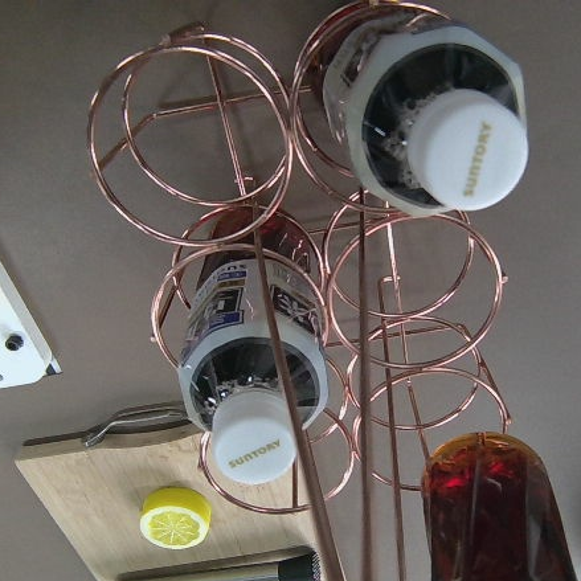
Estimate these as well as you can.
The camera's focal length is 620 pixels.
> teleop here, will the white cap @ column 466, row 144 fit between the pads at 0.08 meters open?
Yes
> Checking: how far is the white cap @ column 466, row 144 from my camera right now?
~0.173 meters
